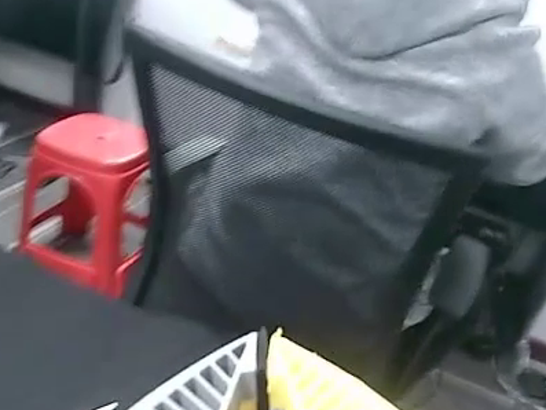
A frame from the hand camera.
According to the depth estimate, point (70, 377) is 537 millimeters from the camera.
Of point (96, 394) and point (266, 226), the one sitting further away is point (266, 226).
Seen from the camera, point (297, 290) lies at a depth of 766 millimeters.
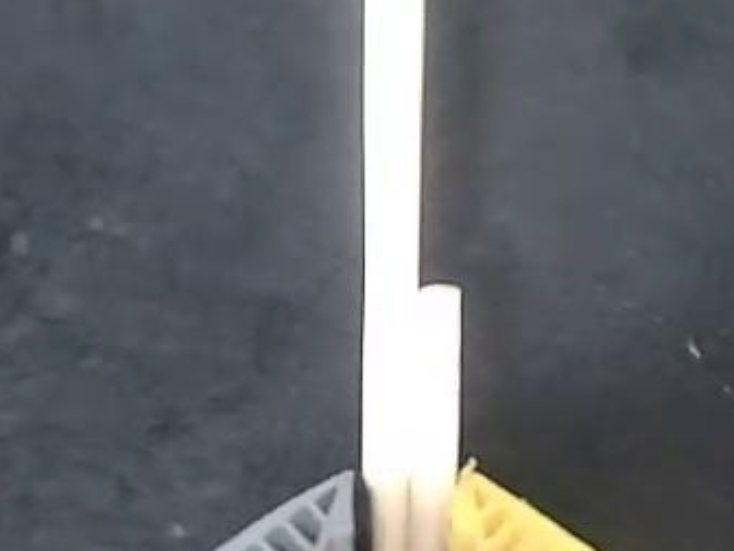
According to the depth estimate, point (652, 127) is 114 millimeters from the camera.
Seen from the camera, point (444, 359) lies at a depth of 120 millimeters.
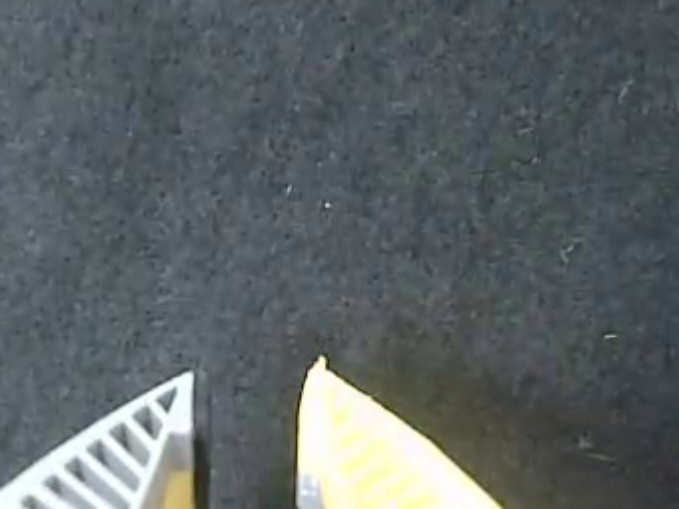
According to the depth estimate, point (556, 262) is 151 millimeters from the camera.
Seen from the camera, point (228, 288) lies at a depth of 150 millimeters.
